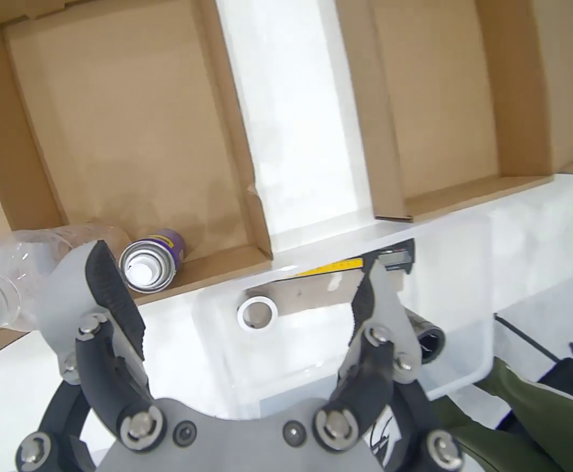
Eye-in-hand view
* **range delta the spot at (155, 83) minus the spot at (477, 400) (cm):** -122.9
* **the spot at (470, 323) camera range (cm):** 31.8
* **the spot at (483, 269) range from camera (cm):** 28.7
